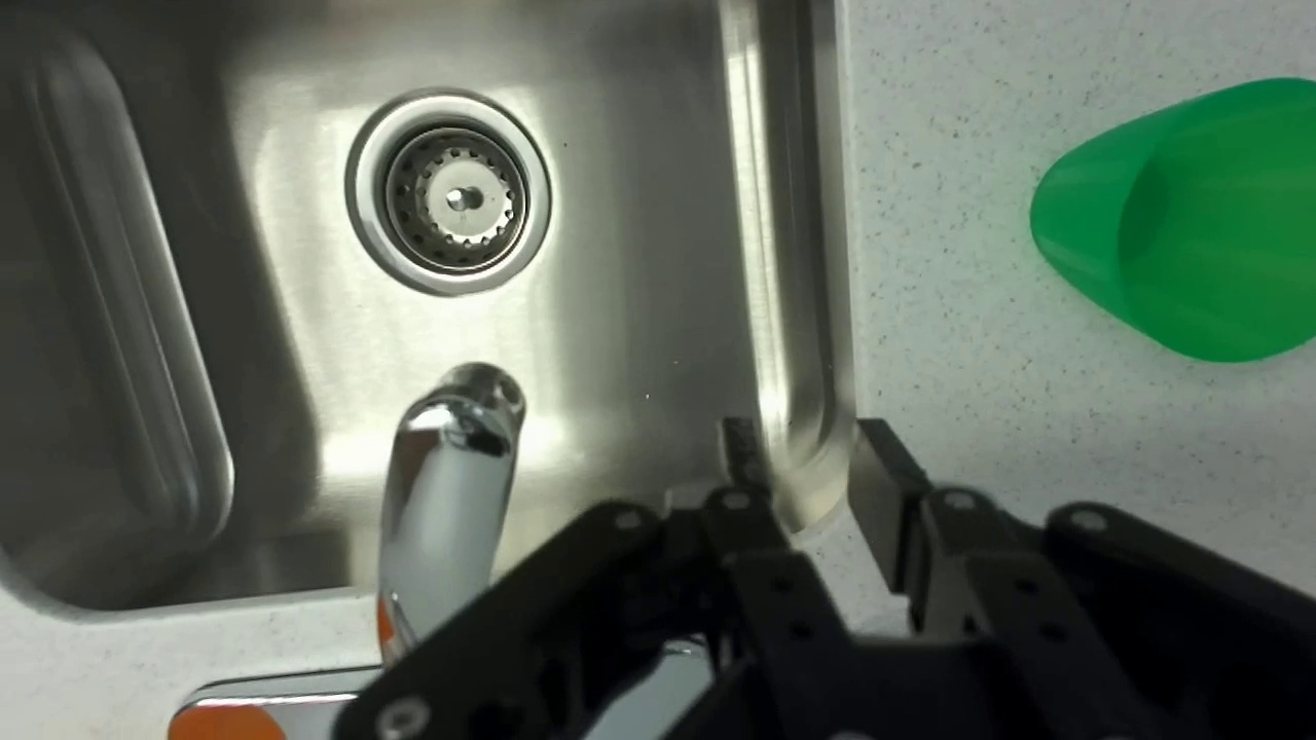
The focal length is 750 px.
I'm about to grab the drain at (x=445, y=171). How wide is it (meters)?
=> 0.118
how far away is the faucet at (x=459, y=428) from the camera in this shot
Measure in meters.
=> 0.157
